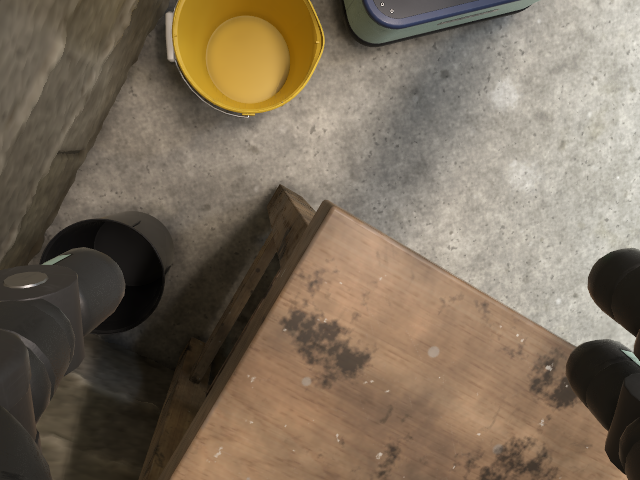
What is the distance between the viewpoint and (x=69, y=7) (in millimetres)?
721

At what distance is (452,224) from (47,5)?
1.03 meters

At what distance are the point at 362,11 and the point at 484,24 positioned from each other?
16.88 inches

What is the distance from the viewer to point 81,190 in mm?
1182

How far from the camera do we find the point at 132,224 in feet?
3.28

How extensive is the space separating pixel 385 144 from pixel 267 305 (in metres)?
0.93

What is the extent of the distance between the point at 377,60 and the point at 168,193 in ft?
2.04

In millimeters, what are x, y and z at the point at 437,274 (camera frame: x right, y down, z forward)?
(98, 29, 403)

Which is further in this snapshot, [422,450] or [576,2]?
[576,2]

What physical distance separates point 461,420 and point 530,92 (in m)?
1.11

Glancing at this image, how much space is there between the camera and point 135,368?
48.06 inches

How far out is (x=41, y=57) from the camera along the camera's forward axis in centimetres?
72.3

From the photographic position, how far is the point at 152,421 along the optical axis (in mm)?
1064

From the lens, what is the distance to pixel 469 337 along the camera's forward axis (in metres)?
0.42

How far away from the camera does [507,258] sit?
1375 mm

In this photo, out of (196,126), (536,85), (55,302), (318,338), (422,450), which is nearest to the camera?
(55,302)

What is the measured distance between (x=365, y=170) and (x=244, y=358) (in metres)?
0.94

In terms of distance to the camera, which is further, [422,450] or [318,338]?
[422,450]

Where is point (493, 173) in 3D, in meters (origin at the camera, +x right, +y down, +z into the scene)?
(0.474, -0.182, 1.320)

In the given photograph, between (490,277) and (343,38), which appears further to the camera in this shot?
(490,277)

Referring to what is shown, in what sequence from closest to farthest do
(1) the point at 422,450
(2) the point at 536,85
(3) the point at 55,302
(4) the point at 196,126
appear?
1. (3) the point at 55,302
2. (1) the point at 422,450
3. (4) the point at 196,126
4. (2) the point at 536,85

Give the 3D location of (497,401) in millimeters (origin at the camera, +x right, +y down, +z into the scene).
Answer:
(160, 145, 435)

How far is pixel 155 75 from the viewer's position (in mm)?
1154
